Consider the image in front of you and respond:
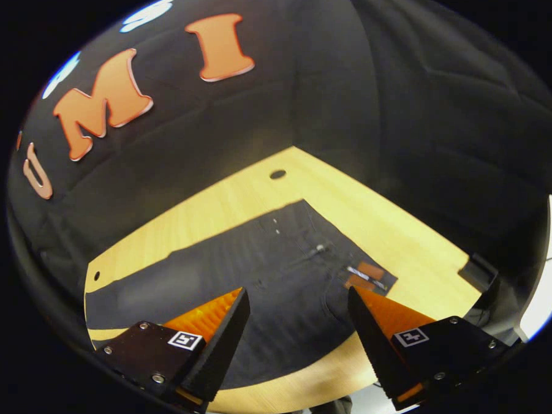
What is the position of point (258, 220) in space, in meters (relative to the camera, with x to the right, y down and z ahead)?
(-0.043, 0.038, 0.477)

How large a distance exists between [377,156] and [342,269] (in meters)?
0.648

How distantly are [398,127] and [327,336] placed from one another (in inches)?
29.52

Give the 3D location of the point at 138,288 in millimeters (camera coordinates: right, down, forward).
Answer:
(-371, 240, 385)

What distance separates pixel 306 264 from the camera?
1.077 ft

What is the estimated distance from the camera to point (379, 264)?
30.1cm

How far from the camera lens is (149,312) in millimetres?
318

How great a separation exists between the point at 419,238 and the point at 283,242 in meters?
0.278

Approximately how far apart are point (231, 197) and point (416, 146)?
0.688 m

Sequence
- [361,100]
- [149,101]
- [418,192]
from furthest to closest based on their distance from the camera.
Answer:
[418,192], [361,100], [149,101]

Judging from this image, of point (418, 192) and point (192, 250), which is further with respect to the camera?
point (418, 192)

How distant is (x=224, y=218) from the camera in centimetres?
53.6

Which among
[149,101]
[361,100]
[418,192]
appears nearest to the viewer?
[149,101]

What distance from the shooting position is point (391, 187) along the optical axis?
0.814 metres

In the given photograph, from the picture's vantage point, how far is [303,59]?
48.2 cm

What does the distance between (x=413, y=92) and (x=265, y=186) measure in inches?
23.90

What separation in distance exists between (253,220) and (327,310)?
0.301 metres

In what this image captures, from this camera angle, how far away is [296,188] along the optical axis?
1.807ft

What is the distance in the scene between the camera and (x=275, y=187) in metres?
0.588

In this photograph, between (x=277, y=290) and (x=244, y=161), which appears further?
(x=244, y=161)

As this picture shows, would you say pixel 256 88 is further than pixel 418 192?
No

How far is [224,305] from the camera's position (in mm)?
115

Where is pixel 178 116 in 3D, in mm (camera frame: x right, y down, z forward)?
(-297, -302, 481)
